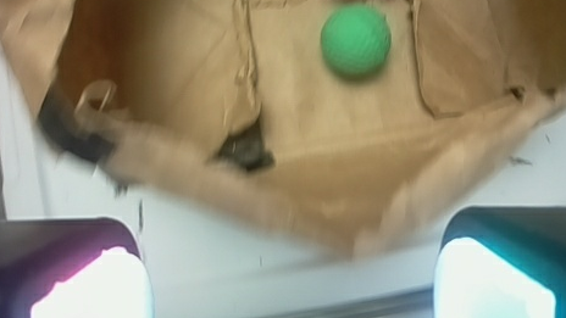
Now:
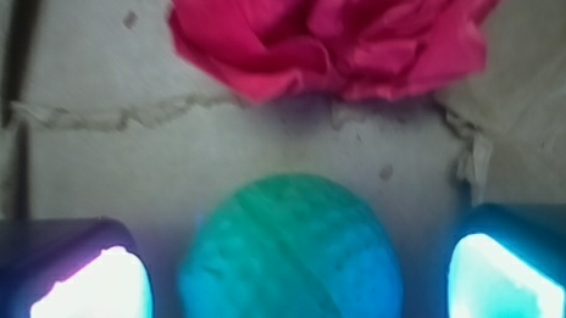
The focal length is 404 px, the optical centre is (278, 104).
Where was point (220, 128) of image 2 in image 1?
[321, 3]
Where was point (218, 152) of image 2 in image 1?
[321, 12]
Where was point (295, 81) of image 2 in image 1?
out of view
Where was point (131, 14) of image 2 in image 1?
out of view
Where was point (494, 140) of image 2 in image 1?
[422, 2]
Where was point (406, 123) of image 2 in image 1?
out of view
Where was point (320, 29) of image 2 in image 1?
out of view
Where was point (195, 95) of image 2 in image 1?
out of view
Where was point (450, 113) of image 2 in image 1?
out of view
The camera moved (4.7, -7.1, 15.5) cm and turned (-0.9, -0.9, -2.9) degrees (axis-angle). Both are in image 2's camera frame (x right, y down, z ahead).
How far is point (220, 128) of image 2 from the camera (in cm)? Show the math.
In image 1: (321, 3)
Lens distortion: small
With the camera's turn undone = (321, 3) rotated by (0.9, 0.9, 2.9) degrees = (333, -1)
Disparity in y = -1 - 128 = -129 px
Pixels from centre = -1 - 104 = -105 px
Depth = (focal length · move down - pixels from centre · move ahead) / disparity = (404 · (-7.1) - (-105) · 15.5) / (-129) = (-2868.4 - (-1627.5)) / (-129) = -1240.9 / (-129) = 9.6 cm
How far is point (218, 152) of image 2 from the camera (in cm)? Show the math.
In image 1: (321, 12)
Lens distortion: small
With the camera's turn undone = (321, 12) rotated by (0.9, 0.9, 2.9) degrees = (332, 8)
Disparity in y = 8 - 152 = -144 px
Pixels from centre = 8 - 104 = -96 px
Depth = (focal length · move down - pixels from centre · move ahead) / disparity = (404 · (-7.1) - (-96) · 15.5) / (-144) = (-2868.4 - (-1488)) / (-144) = -1380.4 / (-144) = 9.6 cm
